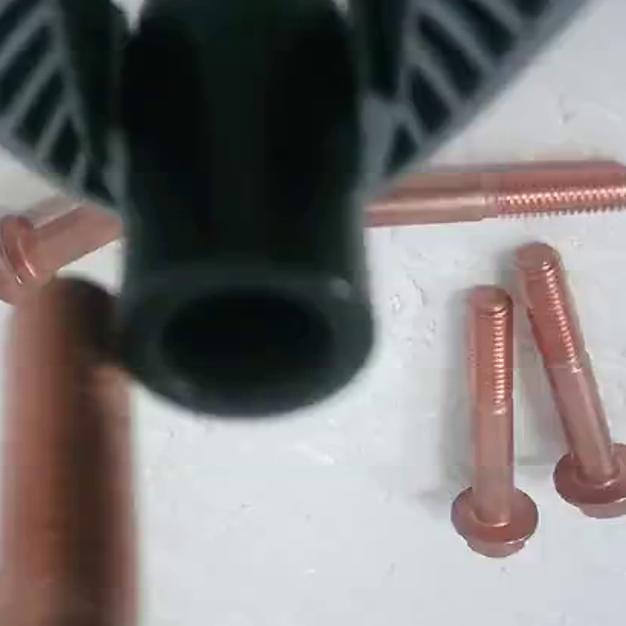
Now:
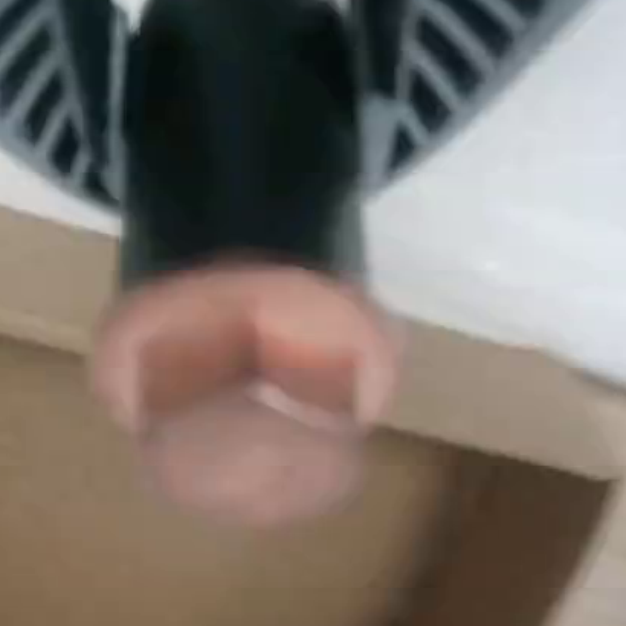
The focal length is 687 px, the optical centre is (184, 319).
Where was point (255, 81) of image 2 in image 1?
moved
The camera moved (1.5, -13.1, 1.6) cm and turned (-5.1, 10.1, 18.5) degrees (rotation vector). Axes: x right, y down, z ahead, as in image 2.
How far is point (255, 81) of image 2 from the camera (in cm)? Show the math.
In image 1: it moved, so can't triangulate
Depth by eye ≈ 10.7 cm
